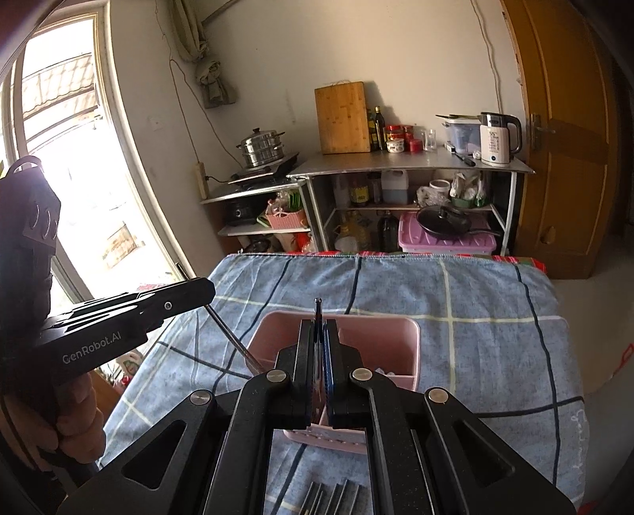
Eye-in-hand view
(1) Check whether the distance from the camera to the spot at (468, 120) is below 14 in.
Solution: Nope
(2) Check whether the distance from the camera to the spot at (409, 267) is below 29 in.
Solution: Yep
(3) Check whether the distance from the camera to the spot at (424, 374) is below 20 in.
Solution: Yep
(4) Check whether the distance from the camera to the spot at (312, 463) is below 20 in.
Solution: Yep
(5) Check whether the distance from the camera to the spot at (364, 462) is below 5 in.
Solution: Nope
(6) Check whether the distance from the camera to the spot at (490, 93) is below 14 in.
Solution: Nope
